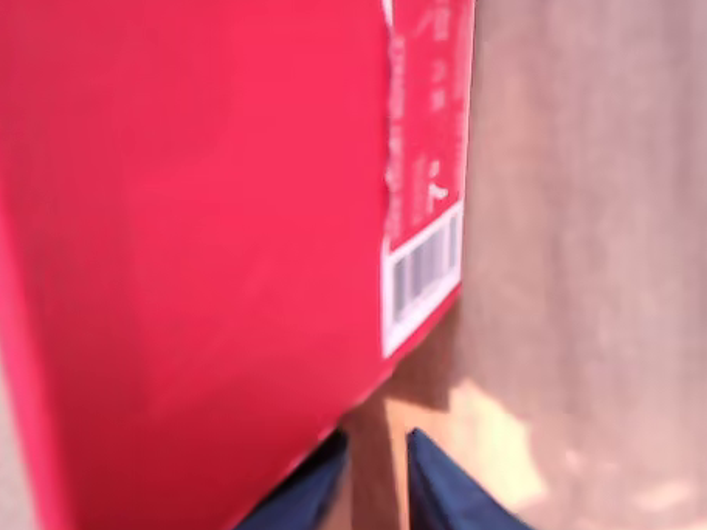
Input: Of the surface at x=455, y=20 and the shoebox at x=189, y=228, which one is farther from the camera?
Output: the surface at x=455, y=20
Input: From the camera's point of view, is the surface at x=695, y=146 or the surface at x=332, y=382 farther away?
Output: the surface at x=695, y=146
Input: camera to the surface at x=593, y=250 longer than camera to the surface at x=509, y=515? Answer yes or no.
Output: yes
